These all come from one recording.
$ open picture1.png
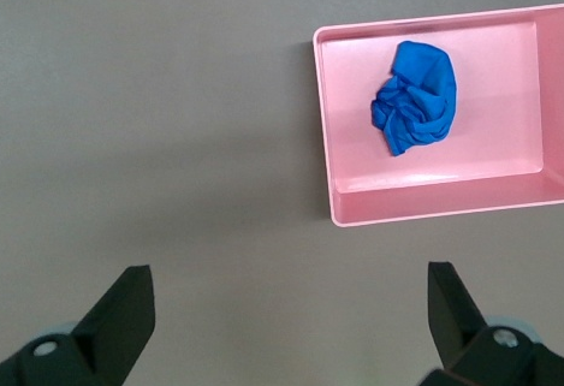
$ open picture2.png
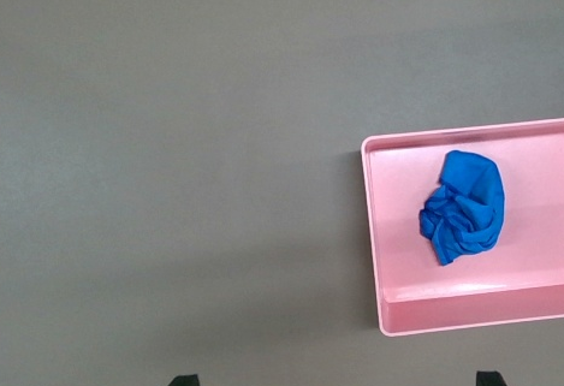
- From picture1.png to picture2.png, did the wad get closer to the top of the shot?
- No.
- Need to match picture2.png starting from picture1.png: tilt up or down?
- Up.
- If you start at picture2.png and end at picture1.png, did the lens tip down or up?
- Down.
